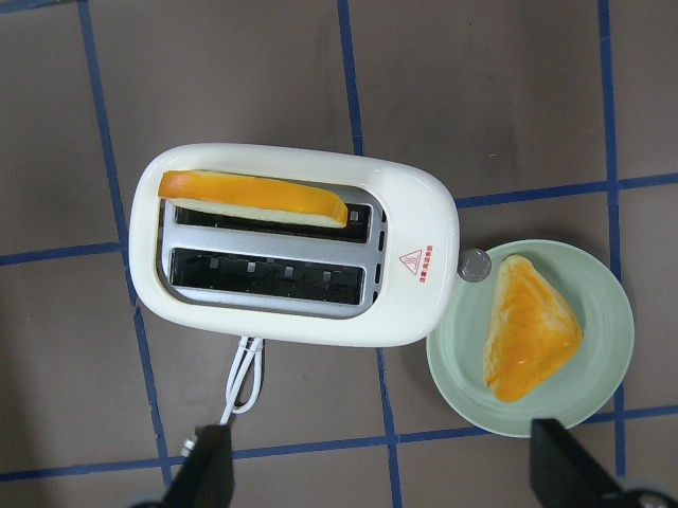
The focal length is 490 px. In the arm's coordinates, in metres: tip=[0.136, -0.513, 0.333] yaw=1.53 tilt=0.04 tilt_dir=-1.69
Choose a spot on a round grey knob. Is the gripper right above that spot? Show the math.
Round grey knob: pixel (474, 265)
Where the gripper would land: (369, 319)
Offset right in the picture ≈ 0.075 m
Offset up in the picture ≈ 0.032 m
Picture right, in the arm's axes = (cos(yaw), sin(yaw)) = (cos(1.53), sin(1.53)) = (0.041, 0.999)
Picture up, in the arm's axes = (-sin(yaw), cos(yaw)) = (-0.999, 0.041)
Move = offset right · picture right + offset up · picture up = 0.075 · (0.041, 0.999) + 0.032 · (-0.999, 0.041) = (-0.029, 0.076) m
Target = tip + move = (0.136, -0.513) + (-0.029, 0.076) = (0.107, -0.437) m
Length of the move = √((-0.029)² + 0.076²) = 0.081 m
Lined up (within 0.02 m)? 0.081 ≥ 0.02, so no
